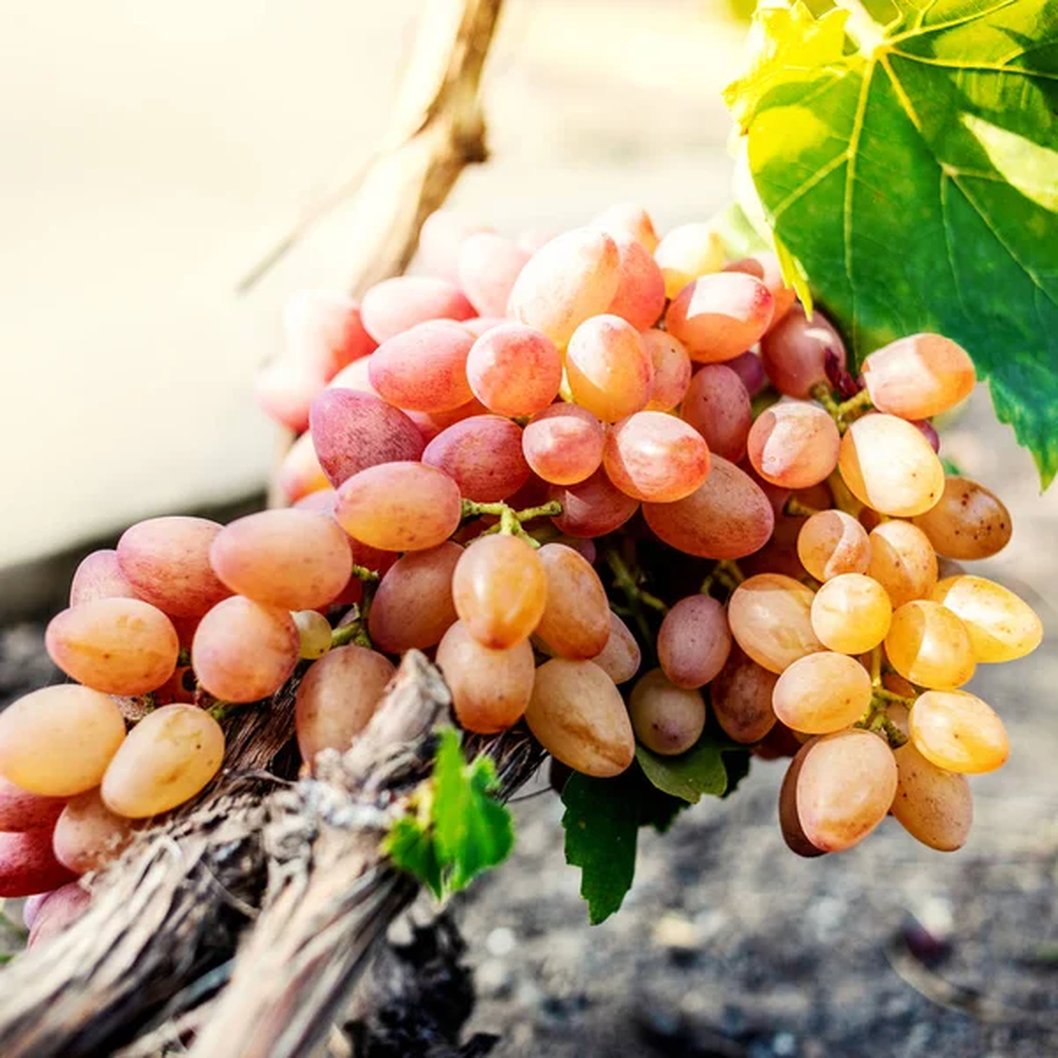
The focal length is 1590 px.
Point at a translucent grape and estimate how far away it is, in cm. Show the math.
Pixel: (113, 646)
Edge pixels: (44, 637), (177, 653)
Span in pixels = √((177 - 44)² + (653 - 637)²) = 134 px
Physical span ≈ 2.5 cm
Distance from the camera = focal length × physical span / span in pixels = 1590 × 2.5 / 134 = 29.7 cm
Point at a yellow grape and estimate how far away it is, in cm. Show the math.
Pixel: (163, 762)
Edge pixels: (110, 808), (214, 720)
Span in pixels = √((214 - 110)² + (808 - 720)²) = 136 px
Physical span ≈ 2.5 cm
Distance from the camera = focal length × physical span / span in pixels = 1590 × 2.5 / 136 = 29.2 cm
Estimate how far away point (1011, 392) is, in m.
0.365
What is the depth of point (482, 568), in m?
0.283
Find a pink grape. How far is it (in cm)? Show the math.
Pixel: (399, 506)
Edge pixels: (335, 508), (461, 506)
Span in pixels = √((461 - 335)² + (508 - 506)²) = 126 px
Physical span ≈ 2.3 cm
Distance from the camera = focal length × physical span / span in pixels = 1590 × 2.3 / 126 = 29.0 cm
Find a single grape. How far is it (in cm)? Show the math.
Pixel: (845, 789)
Edge pixels: (820, 849), (866, 732)
Span in pixels = √((866 - 820)² + (849 - 732)²) = 126 px
Physical span ≈ 2.5 cm
Distance from the camera = focal length × physical span / span in pixels = 1590 × 2.5 / 126 = 31.5 cm
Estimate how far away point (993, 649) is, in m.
0.328
